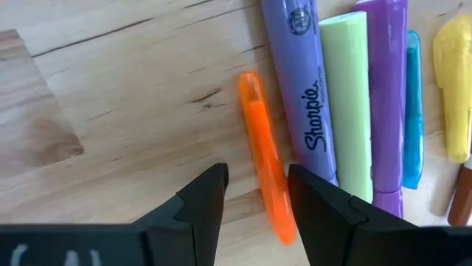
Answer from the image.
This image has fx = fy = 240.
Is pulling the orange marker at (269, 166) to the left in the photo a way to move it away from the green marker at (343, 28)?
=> Yes.
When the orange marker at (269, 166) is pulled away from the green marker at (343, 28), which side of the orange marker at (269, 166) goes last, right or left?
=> Right.
